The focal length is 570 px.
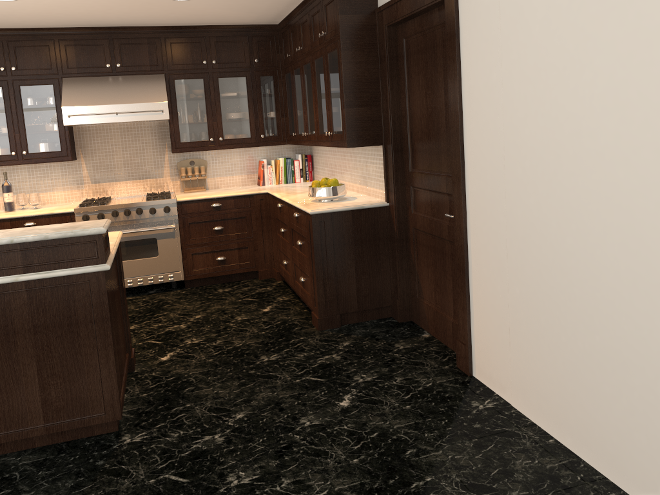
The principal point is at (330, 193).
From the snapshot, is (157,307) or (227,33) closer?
(157,307)

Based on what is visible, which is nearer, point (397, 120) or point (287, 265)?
point (397, 120)

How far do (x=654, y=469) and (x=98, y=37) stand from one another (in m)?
5.40

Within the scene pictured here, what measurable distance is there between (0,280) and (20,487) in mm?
929

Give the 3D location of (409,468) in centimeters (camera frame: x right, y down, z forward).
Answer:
(35, 120, 249)

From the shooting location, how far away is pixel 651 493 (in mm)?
2120

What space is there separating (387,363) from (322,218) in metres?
1.14

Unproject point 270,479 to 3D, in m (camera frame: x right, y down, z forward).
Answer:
(-0.26, 1.25, 2.48)

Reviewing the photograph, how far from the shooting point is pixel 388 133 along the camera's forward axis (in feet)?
13.7

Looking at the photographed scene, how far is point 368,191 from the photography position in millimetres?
4712

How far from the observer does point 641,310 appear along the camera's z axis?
2.08m

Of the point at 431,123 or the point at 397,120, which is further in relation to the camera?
the point at 397,120

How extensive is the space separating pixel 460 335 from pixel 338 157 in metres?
2.43

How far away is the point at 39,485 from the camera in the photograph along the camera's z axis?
8.37ft

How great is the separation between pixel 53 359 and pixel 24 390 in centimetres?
20

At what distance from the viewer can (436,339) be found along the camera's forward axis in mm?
3919

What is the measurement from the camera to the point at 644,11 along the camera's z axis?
76.5 inches

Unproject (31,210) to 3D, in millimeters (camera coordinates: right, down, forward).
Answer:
(-2802, 157, 5338)

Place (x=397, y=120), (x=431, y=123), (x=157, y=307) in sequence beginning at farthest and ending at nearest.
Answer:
1. (x=157, y=307)
2. (x=397, y=120)
3. (x=431, y=123)

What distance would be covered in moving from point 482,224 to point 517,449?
111cm

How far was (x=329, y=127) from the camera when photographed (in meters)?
4.57

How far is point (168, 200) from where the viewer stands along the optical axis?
5415 mm

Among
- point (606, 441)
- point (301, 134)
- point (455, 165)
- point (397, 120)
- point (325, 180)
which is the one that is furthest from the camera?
point (301, 134)
